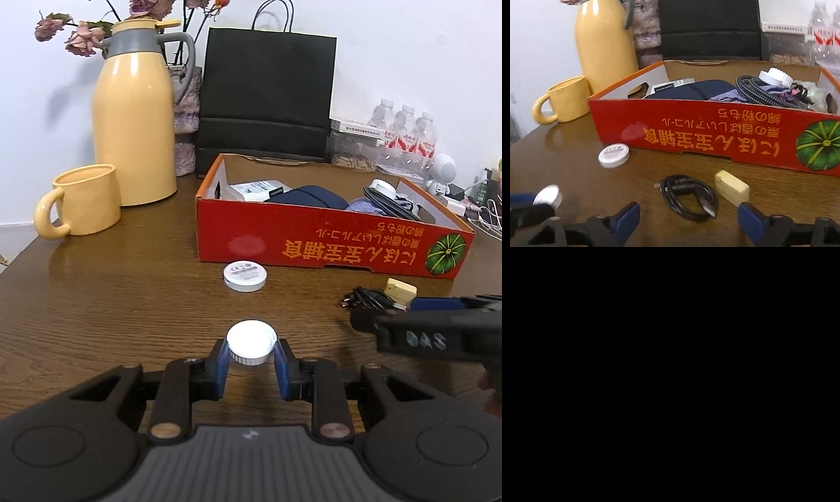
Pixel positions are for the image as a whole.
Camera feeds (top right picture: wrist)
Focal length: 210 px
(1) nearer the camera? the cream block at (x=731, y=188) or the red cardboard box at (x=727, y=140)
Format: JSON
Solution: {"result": "cream block"}
